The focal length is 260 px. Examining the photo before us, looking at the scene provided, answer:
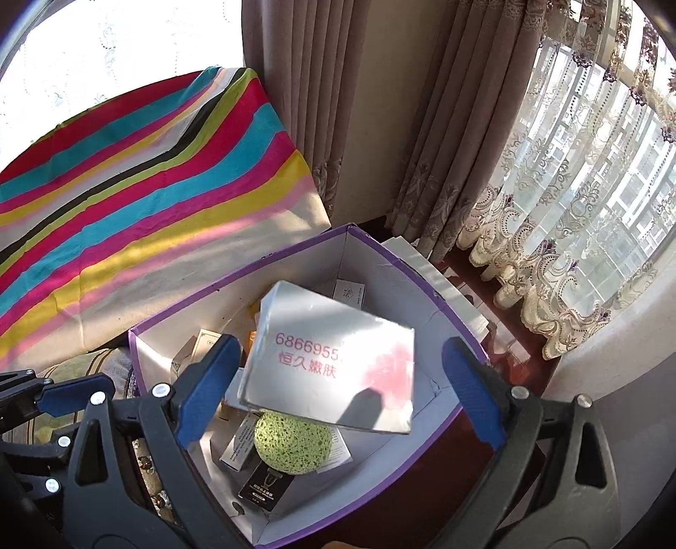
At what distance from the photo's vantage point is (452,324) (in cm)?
26.4

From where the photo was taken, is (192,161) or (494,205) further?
(494,205)

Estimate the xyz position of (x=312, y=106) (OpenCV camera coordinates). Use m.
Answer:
(-0.066, -0.355, 0.510)

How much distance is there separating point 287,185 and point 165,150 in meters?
0.33

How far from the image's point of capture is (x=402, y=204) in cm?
100.5

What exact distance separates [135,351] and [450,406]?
31.9 cm

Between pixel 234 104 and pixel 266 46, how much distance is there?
128mm

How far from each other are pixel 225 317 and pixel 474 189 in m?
0.80

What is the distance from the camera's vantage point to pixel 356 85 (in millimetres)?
562

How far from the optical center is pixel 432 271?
0.44 metres

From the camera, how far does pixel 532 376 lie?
0.79 meters

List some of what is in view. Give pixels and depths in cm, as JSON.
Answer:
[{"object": "sponge ball", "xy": [293, 444], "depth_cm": 20.6}, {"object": "box", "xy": [237, 279], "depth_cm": 25.9}]

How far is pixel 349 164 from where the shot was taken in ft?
2.62

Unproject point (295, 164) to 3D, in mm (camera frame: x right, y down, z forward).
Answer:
(-66, -139, 347)

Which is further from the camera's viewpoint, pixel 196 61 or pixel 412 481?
pixel 412 481

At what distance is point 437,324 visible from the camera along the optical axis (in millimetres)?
281

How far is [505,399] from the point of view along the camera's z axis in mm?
62

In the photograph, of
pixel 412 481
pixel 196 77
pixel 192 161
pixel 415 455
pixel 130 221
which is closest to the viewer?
pixel 415 455
